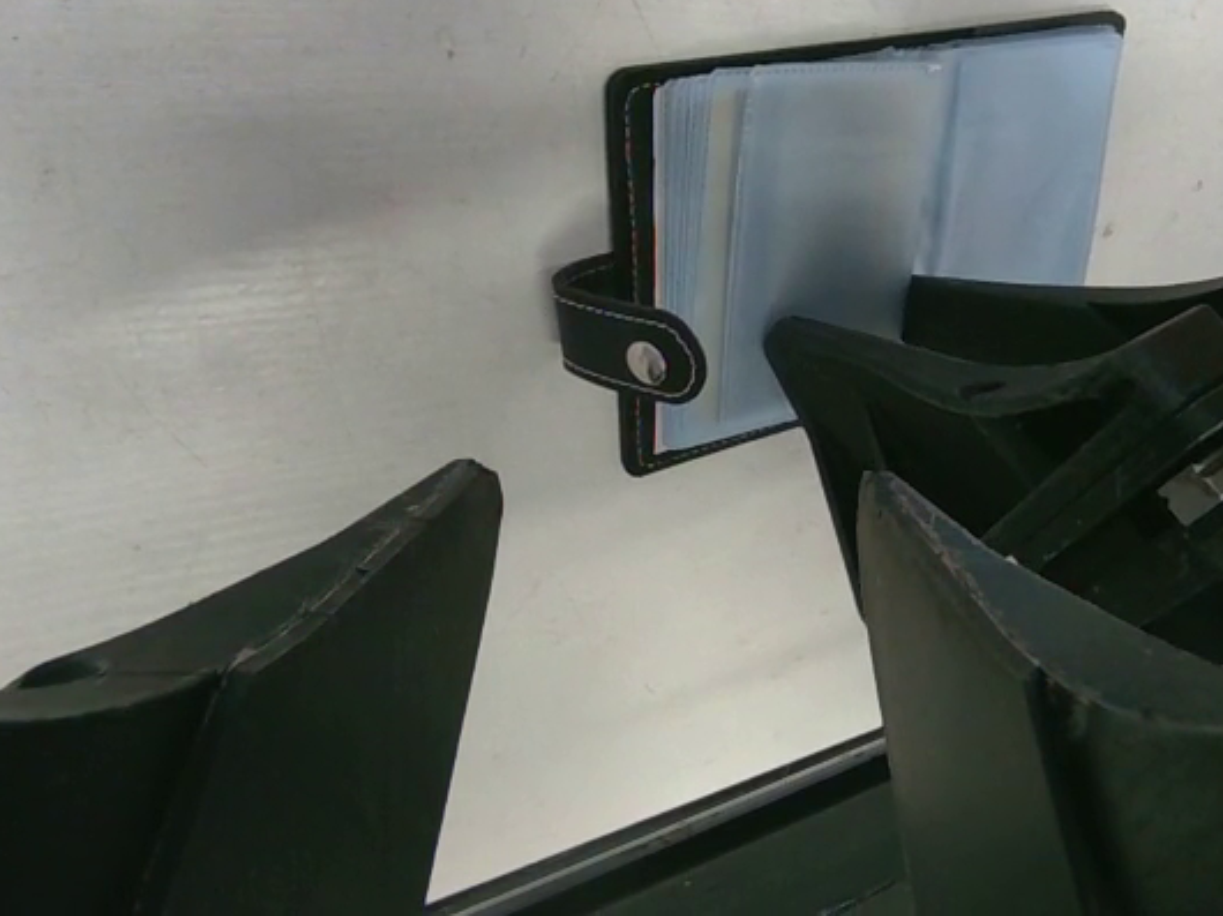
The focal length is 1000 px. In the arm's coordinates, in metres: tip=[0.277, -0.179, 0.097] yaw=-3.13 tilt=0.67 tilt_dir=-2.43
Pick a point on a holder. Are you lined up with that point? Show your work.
Holder: at (866, 201)
Going straight down, the gripper lands at: (473, 290)
Gap right in the image ≈ 0.099 m
Gap up in the image ≈ 0.007 m
Image right, in the arm's axes = (cos(yaw), sin(yaw)) = (cos(-3.13), sin(-3.13)) = (-1.000, -0.012)
Image up, in the arm's axes = (-sin(yaw), cos(yaw)) = (0.012, -1.000)
Move = gap right × image right + gap up × image up = 0.099 × (-1.000, -0.012) + 0.007 × (0.012, -1.000) = (-0.099, -0.008) m
New position = tip + move = (0.277, -0.179) + (-0.099, -0.008) = (0.178, -0.187) m
Length of the move = √((-0.099)² + (-0.008)²) = 0.099 m
Lined up (within 0.02 m)? 0.099 ≥ 0.02, so no
